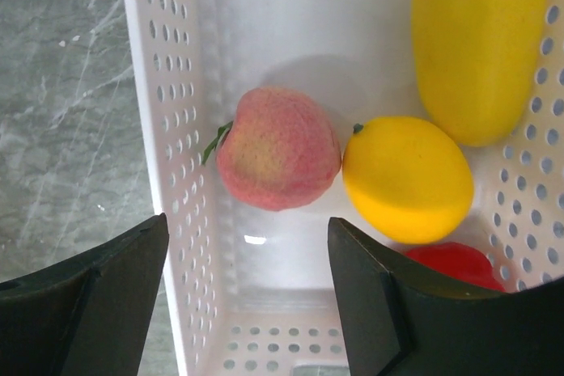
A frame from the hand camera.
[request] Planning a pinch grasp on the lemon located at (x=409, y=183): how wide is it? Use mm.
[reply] around 71 mm
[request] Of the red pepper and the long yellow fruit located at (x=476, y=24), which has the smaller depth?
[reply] the long yellow fruit
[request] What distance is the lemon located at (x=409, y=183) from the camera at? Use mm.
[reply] around 190 mm
